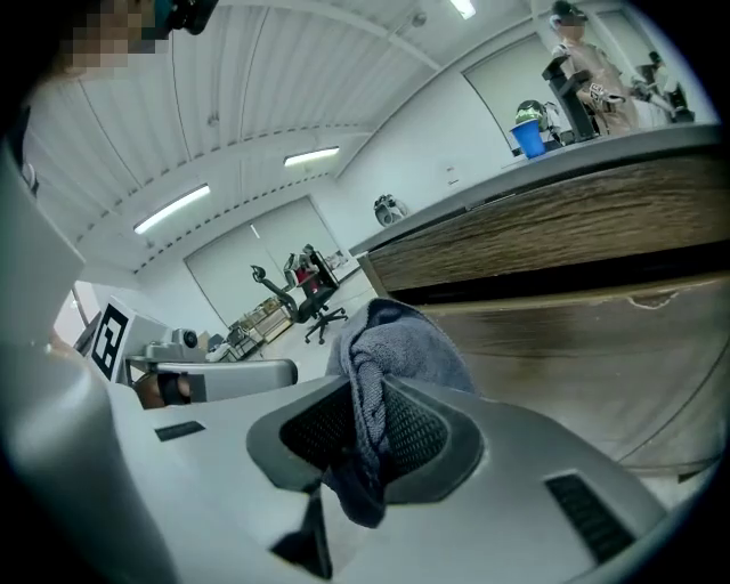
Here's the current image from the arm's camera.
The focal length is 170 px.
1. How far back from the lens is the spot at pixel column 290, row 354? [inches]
approximately 81.8 inches
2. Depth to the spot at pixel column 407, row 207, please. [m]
approximately 3.600 metres
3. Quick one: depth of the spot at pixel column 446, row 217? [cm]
approximately 11.4 centimetres
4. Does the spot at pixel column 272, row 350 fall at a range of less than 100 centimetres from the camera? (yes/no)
no
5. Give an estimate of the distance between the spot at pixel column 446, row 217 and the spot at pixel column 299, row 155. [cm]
approximately 330.9 centimetres
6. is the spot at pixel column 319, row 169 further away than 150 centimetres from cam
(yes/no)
yes
